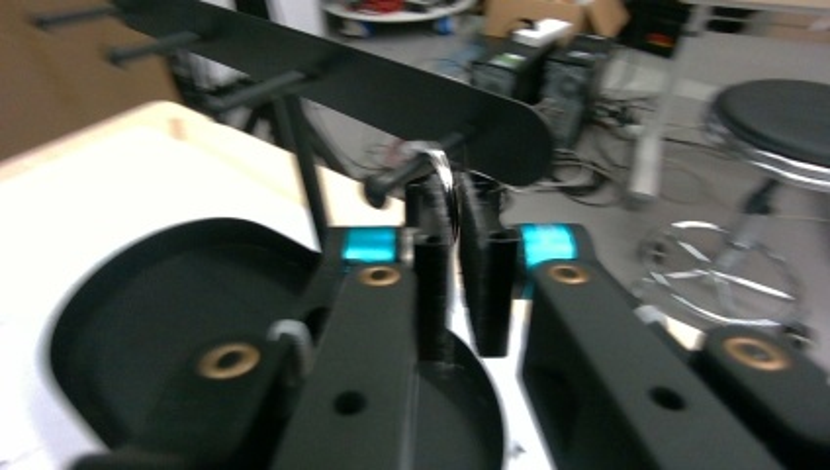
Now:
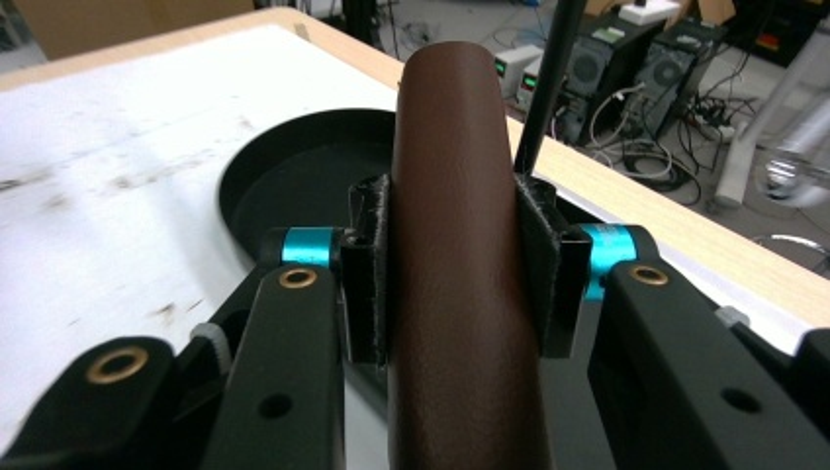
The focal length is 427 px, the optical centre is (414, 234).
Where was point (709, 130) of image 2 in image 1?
[620, 130]
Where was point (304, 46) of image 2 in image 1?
[174, 146]
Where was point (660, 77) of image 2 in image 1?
[563, 91]
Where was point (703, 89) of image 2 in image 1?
[610, 92]
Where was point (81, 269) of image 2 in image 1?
out of view
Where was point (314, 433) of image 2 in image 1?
on the gripper
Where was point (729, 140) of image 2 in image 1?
[636, 137]
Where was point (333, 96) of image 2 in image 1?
[194, 199]
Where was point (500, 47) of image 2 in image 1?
hidden
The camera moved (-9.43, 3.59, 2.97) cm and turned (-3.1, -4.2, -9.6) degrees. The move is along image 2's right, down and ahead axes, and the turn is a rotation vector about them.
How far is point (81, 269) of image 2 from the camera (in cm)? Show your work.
In image 1: out of view, so can't triangulate
Estimated depth ~ 23.4 cm
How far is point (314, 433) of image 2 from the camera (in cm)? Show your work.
In image 1: it moves with the camera, so can't triangulate
Estimated depth ~ 4.8 cm
